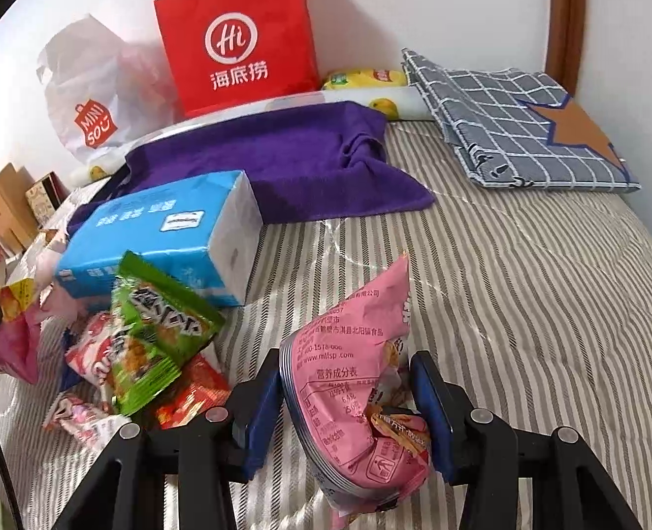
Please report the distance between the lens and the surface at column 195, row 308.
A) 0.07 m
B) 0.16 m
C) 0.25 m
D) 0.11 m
B

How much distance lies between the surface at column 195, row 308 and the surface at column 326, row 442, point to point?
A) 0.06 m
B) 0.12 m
B

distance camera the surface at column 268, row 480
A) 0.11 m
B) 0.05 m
A

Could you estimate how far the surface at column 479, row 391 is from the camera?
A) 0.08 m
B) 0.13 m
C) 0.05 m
B

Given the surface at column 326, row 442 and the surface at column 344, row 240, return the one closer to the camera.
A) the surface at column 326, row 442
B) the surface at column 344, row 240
A

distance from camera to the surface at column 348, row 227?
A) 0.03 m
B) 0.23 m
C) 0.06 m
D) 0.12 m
B

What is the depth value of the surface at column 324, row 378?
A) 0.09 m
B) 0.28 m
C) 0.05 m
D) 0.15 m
A

